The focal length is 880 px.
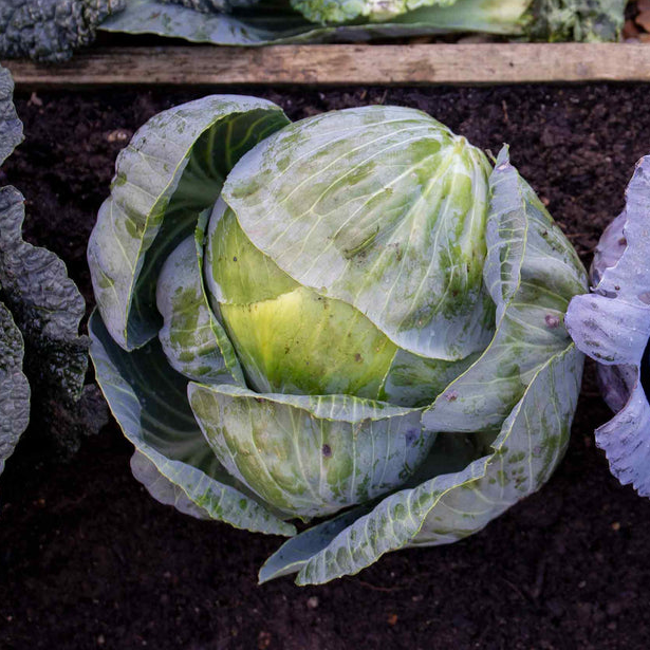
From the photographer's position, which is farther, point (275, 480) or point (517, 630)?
point (517, 630)

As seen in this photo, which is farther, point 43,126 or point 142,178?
point 43,126

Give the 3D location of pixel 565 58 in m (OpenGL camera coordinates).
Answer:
(0.58, 0.64, -2.12)

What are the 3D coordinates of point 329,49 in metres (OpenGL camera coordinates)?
(0.01, 0.67, -2.14)

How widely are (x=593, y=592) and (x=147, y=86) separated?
1.64 meters

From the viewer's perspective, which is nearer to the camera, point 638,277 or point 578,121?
point 638,277

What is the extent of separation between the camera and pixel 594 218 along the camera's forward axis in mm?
2197

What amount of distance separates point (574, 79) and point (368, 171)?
854mm

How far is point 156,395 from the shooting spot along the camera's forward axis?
74.0 inches

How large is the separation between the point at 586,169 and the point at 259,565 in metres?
1.27

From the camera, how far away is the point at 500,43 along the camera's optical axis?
7.15ft

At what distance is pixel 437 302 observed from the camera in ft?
5.05

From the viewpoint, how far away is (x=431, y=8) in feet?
7.15

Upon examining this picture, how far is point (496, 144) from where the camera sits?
7.17 feet

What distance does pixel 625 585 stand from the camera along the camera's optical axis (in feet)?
7.05

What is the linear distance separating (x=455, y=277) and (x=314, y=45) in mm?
881

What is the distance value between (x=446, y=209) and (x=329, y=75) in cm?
74

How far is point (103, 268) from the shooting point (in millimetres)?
1674

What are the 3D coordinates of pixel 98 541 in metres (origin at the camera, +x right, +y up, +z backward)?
(-0.56, -0.54, -2.21)

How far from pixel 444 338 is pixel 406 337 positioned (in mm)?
85

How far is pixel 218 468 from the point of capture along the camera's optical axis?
1888 mm
